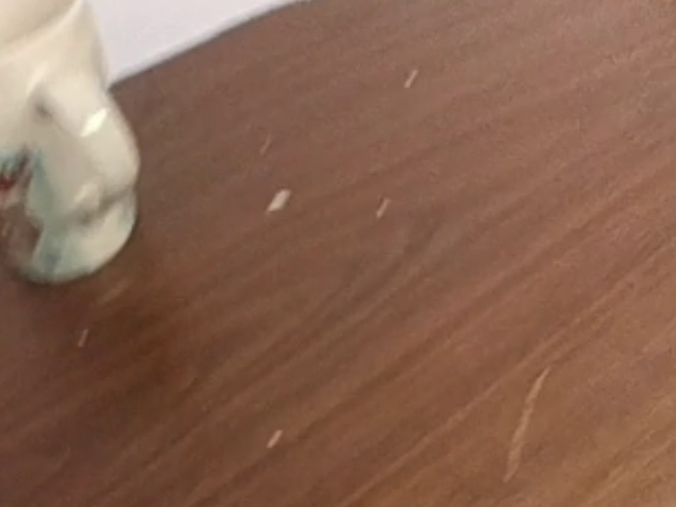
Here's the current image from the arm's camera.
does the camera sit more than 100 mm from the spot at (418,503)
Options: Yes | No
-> Yes
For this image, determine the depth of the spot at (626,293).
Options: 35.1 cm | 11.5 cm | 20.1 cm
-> 35.1 cm
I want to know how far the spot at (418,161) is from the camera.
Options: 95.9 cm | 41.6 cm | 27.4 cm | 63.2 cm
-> 41.6 cm
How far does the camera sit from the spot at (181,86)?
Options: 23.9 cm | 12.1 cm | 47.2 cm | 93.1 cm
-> 47.2 cm
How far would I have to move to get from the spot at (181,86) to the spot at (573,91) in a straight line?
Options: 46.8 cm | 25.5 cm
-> 25.5 cm
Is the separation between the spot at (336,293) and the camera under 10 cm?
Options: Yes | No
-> No
